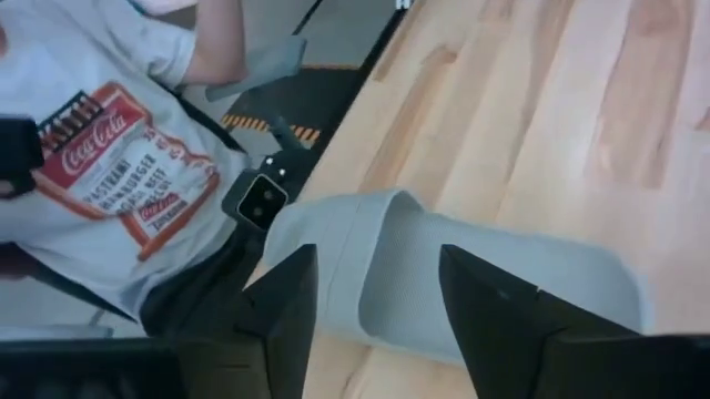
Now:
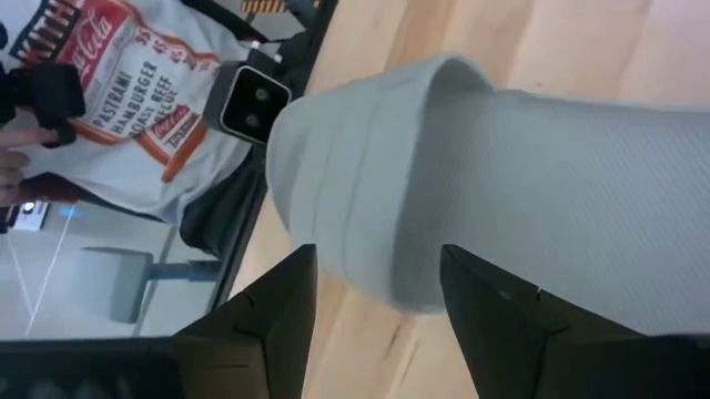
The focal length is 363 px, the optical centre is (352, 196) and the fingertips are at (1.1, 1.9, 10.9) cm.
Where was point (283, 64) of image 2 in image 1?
[283, 177]
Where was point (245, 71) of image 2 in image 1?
[261, 178]
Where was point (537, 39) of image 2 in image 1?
[453, 186]
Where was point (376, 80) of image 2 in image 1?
[356, 197]
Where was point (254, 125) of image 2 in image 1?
[258, 215]
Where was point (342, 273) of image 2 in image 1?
[323, 315]
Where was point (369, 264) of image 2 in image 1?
[346, 306]
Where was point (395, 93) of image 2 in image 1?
[369, 205]
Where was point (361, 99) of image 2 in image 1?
[347, 206]
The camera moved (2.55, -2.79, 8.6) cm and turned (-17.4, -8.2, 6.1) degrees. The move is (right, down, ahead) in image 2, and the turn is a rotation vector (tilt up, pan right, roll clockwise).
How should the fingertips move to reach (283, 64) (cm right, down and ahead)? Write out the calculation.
Same point in image 1: (283, 177)
Lens distortion: small
With the camera's turn undone = (283, 177) rotated by (17.4, 8.2, -6.1) degrees = (326, 68)
Parallax in x = 326 − 283 = 43 px
Pixels from centre = 326 − 352 = -26 px
Depth = (focal length × move right − pixels from centre × move ahead) ÷ parallax = (363 × 2.55 − (-26) × 8.6) ÷ 43 = (925.65 − (-223.6)) ÷ 43 = 1149.25 ÷ 43 = 26.7 cm
Right of the camera = (x − centre x) × depth ÷ focal length = (283 − 352) × 26.7 ÷ 363 = -5.1 cm
Down from the camera = (y − centre y) × depth ÷ focal length = (64 − 196) × 26.7 ÷ 363 = -9.7 cm
From the fingertips = (right, down, depth) − fingertips = (-5.1, -9.7, 26.7) − (1.1, 1.9, 10.9) = (-6.2, -11.6, 15.8) cm
Between the fingers? no
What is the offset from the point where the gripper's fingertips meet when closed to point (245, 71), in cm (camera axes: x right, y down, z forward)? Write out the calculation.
Same point in image 1: (261, 178)
Lens distortion: small
With the camera's turn undone = (261, 178) rotated by (17.4, 8.2, -6.1) degrees = (304, 72)
Parallax in x = 304 − 245 = 59 px
Pixels from centre = 304 − 352 = -48 px
Depth = (focal length × move right − pixels from centre × move ahead) ÷ parallax = (363 × 2.55 − (-48) × 8.6) ÷ 59 = (925.65 − (-412.8)) ÷ 59 = 1338.45 ÷ 59 = 22.7 cm
Right of the camera = (x − centre x) × depth ÷ focal length = (245 − 352) × 22.7 ÷ 363 = -6.7 cm
Down from the camera = (y − centre y) × depth ÷ focal length = (71 − 196) × 22.7 ÷ 363 = -7.8 cm
From the fingertips = (right, down, depth) − fingertips = (-6.7, -7.8, 22.7) − (1.1, 1.9, 10.9) = (-7.8, -9.7, 11.8) cm
Between the fingers? no
